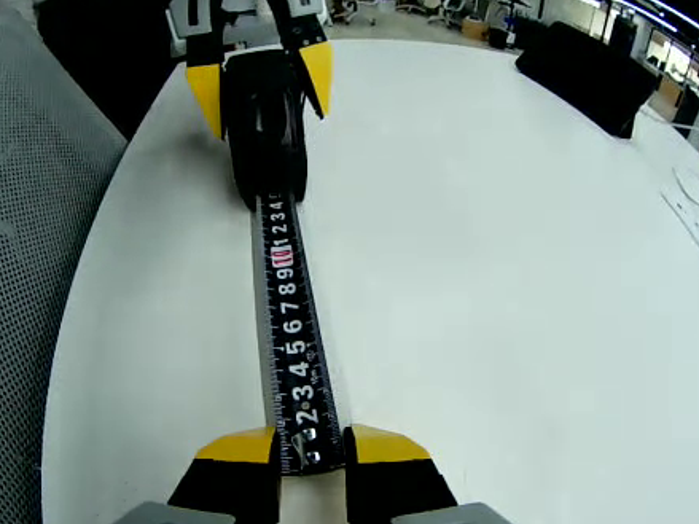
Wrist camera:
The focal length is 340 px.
**Any idea how far pixel (158, 266) is from pixel (331, 123), in centimeters?**
~18.8 cm

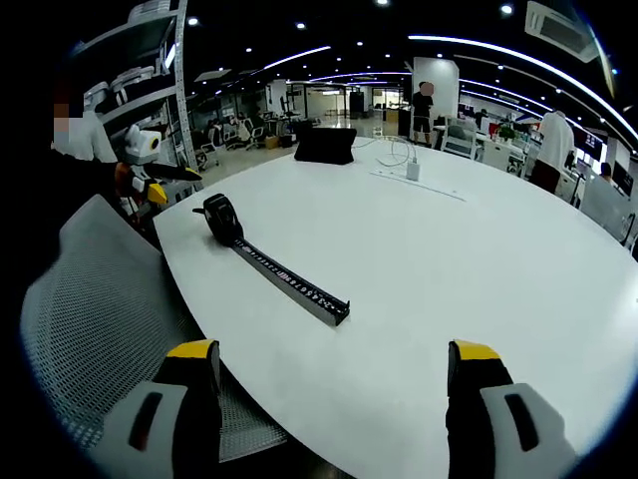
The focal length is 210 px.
**Any idea how far pixel (169, 119) is from pixel (216, 83), in centimeters?**
~494.3 cm

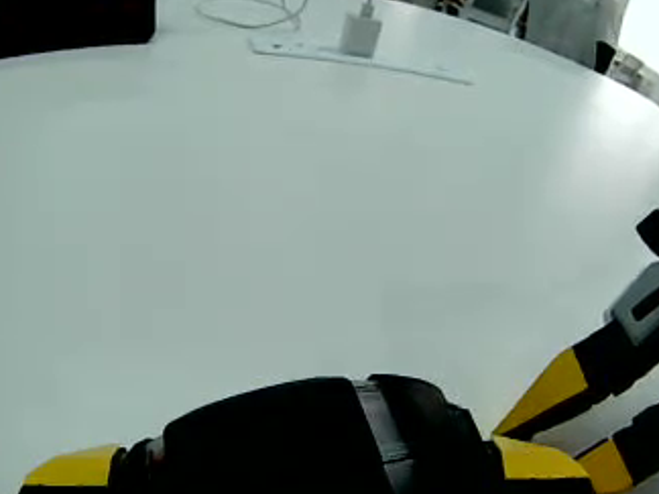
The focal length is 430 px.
**Any idea how far pixel (586, 55) is from pixel (312, 352), in centimeters?**
~183.3 cm

